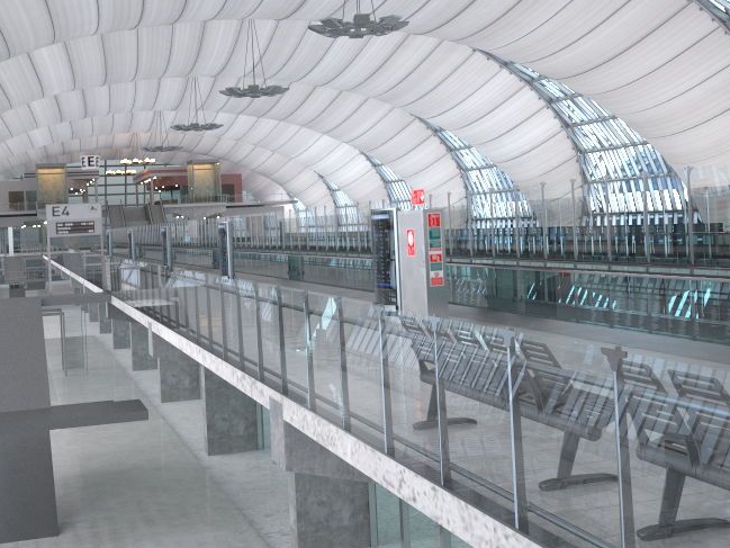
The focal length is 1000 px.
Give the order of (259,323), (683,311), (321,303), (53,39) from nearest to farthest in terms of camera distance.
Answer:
1. (321,303)
2. (259,323)
3. (683,311)
4. (53,39)

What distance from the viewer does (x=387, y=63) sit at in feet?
209

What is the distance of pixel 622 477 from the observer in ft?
14.4

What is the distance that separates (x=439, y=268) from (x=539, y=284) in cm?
157

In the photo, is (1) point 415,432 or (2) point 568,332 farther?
(2) point 568,332

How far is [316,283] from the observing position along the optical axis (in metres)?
25.0

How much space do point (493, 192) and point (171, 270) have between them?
635cm

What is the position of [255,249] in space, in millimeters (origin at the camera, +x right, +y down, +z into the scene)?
(-4004, -912, 36425)

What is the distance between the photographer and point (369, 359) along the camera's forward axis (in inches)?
291

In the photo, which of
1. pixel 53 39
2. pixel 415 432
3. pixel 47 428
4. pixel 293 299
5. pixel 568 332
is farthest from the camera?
pixel 53 39

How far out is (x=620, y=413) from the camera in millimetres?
4377

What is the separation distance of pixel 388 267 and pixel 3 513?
12.0m

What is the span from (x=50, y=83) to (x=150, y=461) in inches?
1442

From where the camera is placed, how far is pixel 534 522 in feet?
17.0

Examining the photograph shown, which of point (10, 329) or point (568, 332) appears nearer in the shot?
point (568, 332)

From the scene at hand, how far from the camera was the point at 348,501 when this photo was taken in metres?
20.9

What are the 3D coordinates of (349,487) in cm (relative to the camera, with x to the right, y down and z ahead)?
(-34, 440, 2090)

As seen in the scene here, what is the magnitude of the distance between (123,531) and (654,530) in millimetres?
19926

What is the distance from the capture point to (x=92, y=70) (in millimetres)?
59035

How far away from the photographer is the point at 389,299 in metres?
16.8

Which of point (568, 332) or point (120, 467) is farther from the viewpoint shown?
point (120, 467)

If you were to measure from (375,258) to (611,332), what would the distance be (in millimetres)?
5447

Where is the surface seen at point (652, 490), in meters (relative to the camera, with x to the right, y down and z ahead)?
(1.18, 0.88, 4.20)
